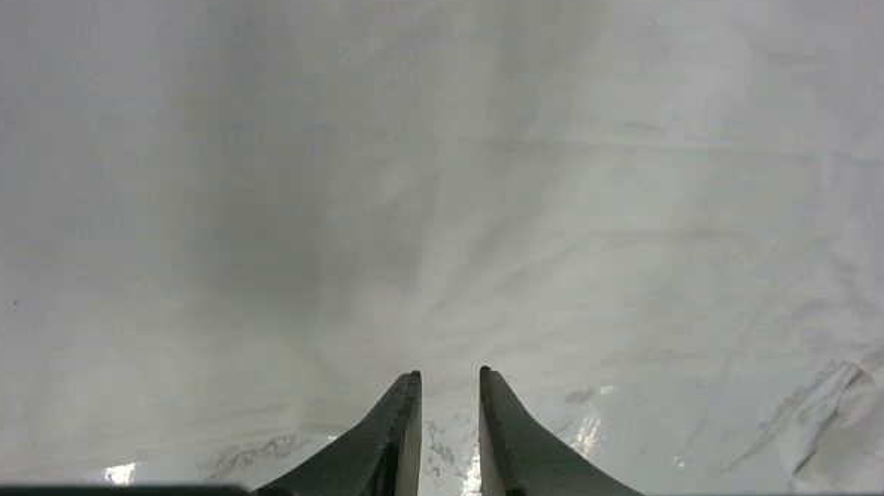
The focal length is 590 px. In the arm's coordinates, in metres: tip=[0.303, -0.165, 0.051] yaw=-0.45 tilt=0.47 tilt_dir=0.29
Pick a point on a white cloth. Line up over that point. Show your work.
White cloth: pixel (275, 183)
Where the gripper would land: (404, 309)
Offset right in the picture ≈ -0.032 m
Offset up in the picture ≈ 0.046 m
Picture right, in the arm's axes = (cos(yaw), sin(yaw)) = (cos(-0.45), sin(-0.45)) = (0.900, -0.435)
Picture up, in the arm's axes = (-sin(yaw), cos(yaw)) = (0.435, 0.900)
Move = offset right * picture right + offset up * picture up = -0.032 * (0.900, -0.435) + 0.046 * (0.435, 0.900) = (-0.009, 0.055) m
Goal = tip + move = (0.303, -0.165) + (-0.009, 0.055) = (0.294, -0.110) m
Length of the move = sqrt((-0.009)^2 + 0.055^2) = 0.056 m
Already lined up (within 0.02 m)? 0.056 >= 0.02, so no
